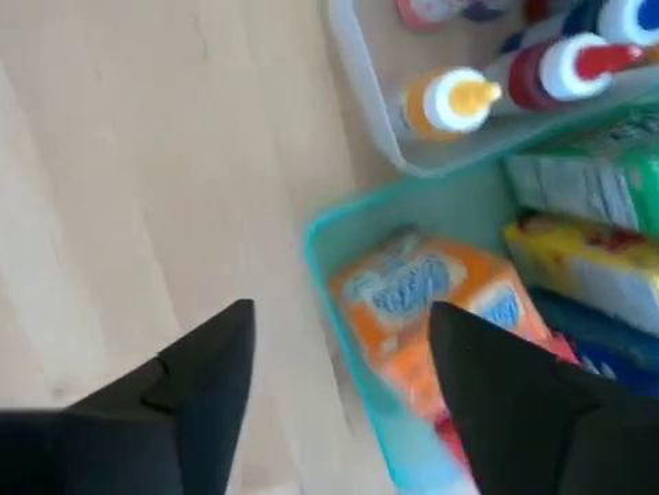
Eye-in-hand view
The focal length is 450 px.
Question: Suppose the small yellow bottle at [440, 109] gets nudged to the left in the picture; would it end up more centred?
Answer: yes

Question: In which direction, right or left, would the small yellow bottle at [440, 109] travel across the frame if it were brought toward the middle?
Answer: left

